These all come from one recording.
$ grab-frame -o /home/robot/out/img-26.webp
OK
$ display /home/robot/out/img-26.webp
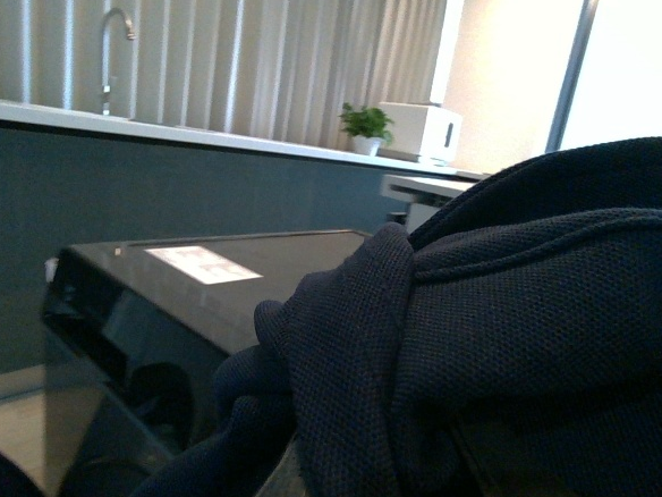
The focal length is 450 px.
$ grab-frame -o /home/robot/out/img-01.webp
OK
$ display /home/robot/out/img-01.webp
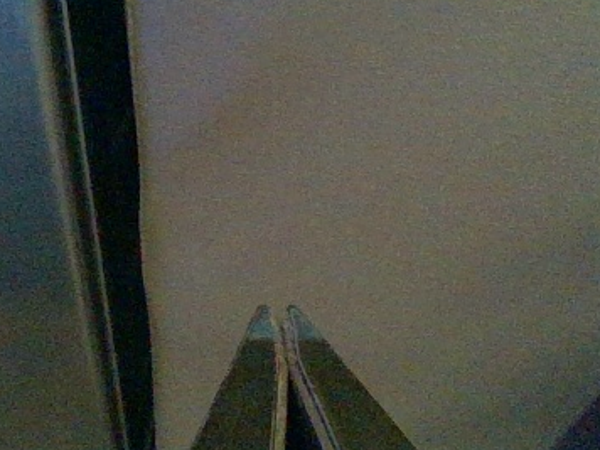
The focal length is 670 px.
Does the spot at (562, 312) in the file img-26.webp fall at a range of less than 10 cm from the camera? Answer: Yes
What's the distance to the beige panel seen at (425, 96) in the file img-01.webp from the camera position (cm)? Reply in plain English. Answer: It's 32.0 cm away.
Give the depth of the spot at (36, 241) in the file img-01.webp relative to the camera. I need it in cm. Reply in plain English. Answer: Maybe 33.9 cm.
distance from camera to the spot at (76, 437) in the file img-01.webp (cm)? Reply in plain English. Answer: Looks like 42.7 cm.
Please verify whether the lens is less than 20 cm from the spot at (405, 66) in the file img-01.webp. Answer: No
